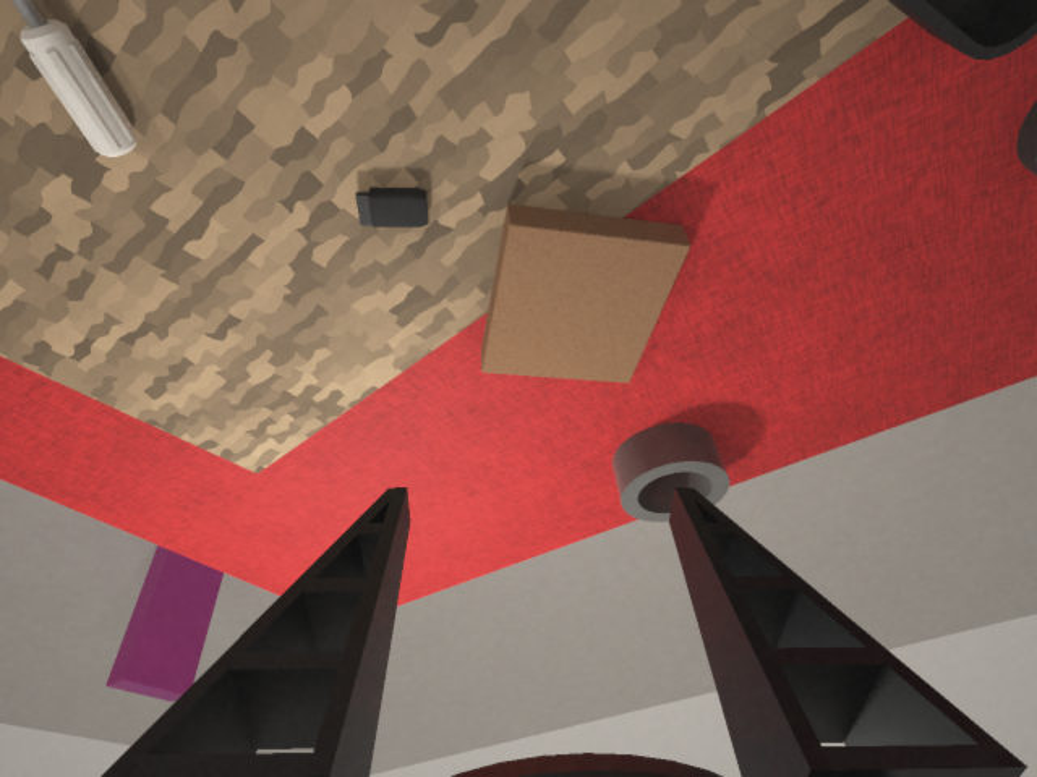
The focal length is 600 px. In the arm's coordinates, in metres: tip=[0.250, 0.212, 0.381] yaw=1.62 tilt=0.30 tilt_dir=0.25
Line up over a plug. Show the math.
Plug: pixel (392, 208)
Spot straight below the gripper: (491, 78)
Offset right in the image ≈ -0.066 m
Offset up in the image ≈ -0.075 m
Image right, in the arm's axes = (cos(yaw), sin(yaw)) = (cos(1.62), sin(1.62)) = (-0.049, 0.999)
Image up, in the arm's axes = (-sin(yaw), cos(yaw)) = (-0.999, -0.049)
Move = offset right · image right + offset up · image up = -0.066 · (-0.049, 0.999) + (-0.075) · (-0.999, -0.049) = (0.078, -0.062) m
New position = tip + move = (0.250, 0.212) + (0.078, -0.062) = (0.328, 0.150) m
Length of the move = √(0.078² + (-0.062)²) = 0.100 m
Lined up before the move (within 0.02 m)? 0.100 ≥ 0.02, so no
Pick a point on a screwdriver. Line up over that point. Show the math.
Screwdriver: pixel (75, 81)
Spot straight below the gripper: (491, 78)
Offset right in the image ≈ -0.219 m
Offset up in the image ≈ 0.008 m
Image right, in the arm's axes = (cos(yaw), sin(yaw)) = (cos(1.62), sin(1.62)) = (-0.049, 0.999)
Image up, in the arm's axes = (-sin(yaw), cos(yaw)) = (-0.999, -0.049)
Move = offset right · image right + offset up · image up = -0.219 · (-0.049, 0.999) + 0.008 · (-0.999, -0.049) = (0.003, -0.219) m
New position = tip + move = (0.250, 0.212) + (0.003, -0.219) = (0.253, -0.007) m
Length of the move = √(0.003² + (-0.219)²) = 0.219 m
Lined up before the move (within 0.02 m)? 0.219 ≥ 0.02, so no
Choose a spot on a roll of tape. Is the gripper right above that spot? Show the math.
Roll of tape: pixel (661, 458)
Spot straight below the gripper: (491, 78)
Offset right in the image ≈ 0.159 m
Offset up in the image ≈ -0.332 m
Image right, in the arm's axes = (cos(yaw), sin(yaw)) = (cos(1.62), sin(1.62)) = (-0.049, 0.999)
Image up, in the arm's axes = (-sin(yaw), cos(yaw)) = (-0.999, -0.049)
Move = offset right · image right + offset up · image up = 0.159 · (-0.049, 0.999) + (-0.332) · (-0.999, -0.049) = (0.324, 0.175) m
New position = tip + move = (0.250, 0.212) + (0.324, 0.175) = (0.574, 0.387) m
Length of the move = √(0.324² + 0.175²) = 0.368 m
Lined up (within 0.02 m)? 0.368 ≥ 0.02, so no
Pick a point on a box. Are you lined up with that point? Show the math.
Box: pixel (577, 293)
Spot straight below the gripper: (491, 78)
Offset right in the image ≈ 0.060 m
Offset up in the image ≈ -0.138 m
Image right, in the arm's axes = (cos(yaw), sin(yaw)) = (cos(1.62), sin(1.62)) = (-0.049, 0.999)
Image up, in the arm's axes = (-sin(yaw), cos(yaw)) = (-0.999, -0.049)
Move = offset right · image right + offset up · image up = 0.060 · (-0.049, 0.999) + (-0.138) · (-0.999, -0.049) = (0.135, 0.067) m
New position = tip + move = (0.250, 0.212) + (0.135, 0.067) = (0.385, 0.279) m
Length of the move = √(0.135² + 0.067²) = 0.151 m
Lined up (within 0.02 m)? 0.151 ≥ 0.02, so no
